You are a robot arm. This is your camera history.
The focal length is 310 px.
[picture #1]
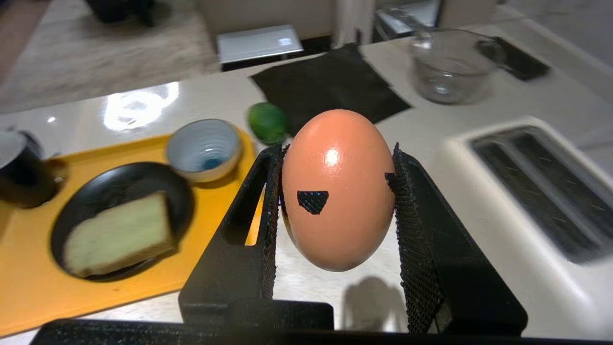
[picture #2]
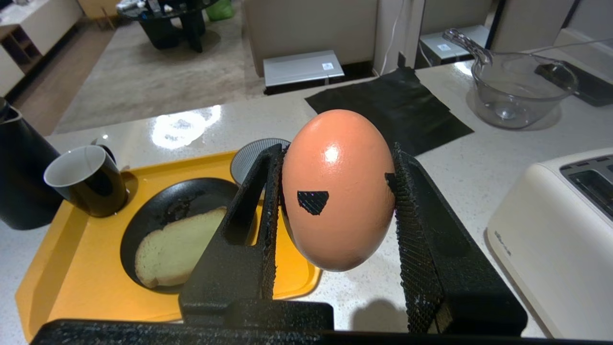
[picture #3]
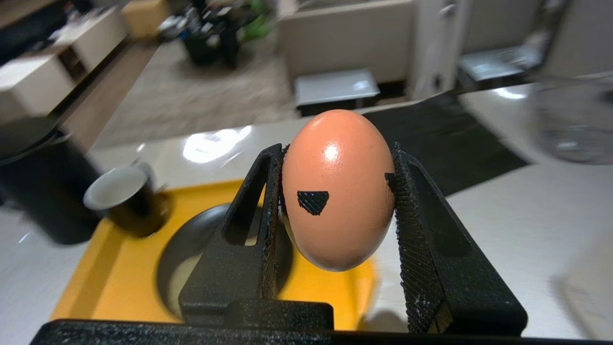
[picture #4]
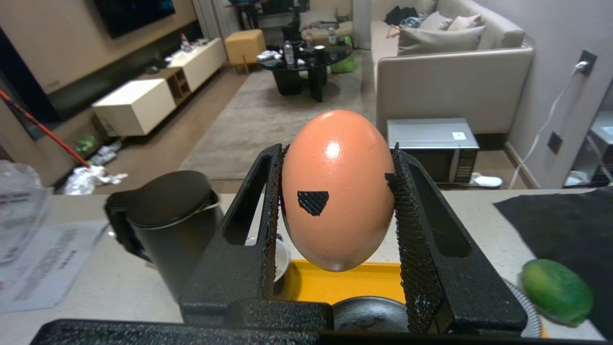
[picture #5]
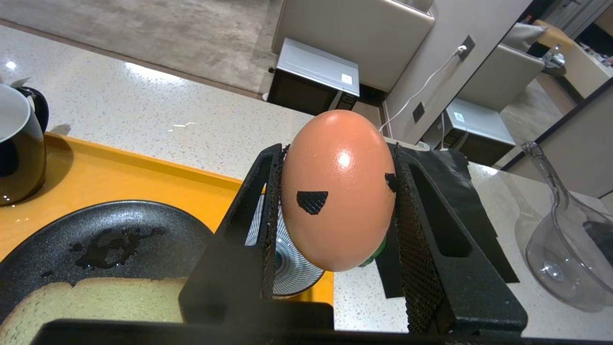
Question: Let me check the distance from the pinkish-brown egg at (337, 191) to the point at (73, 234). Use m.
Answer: 0.33 m

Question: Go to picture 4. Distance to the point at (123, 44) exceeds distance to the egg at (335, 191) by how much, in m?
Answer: 2.82 m

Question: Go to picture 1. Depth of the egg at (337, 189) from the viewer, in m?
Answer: 0.09 m

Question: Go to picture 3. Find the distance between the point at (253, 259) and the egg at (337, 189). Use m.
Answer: 0.03 m

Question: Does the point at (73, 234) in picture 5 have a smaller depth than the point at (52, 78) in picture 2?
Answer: yep

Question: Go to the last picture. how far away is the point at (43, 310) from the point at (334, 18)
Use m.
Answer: 1.79 m

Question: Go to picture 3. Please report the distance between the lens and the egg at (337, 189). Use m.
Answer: 0.10 m

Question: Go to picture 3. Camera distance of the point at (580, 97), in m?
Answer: 0.57 m

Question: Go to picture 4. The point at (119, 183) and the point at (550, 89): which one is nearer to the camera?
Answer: the point at (550, 89)

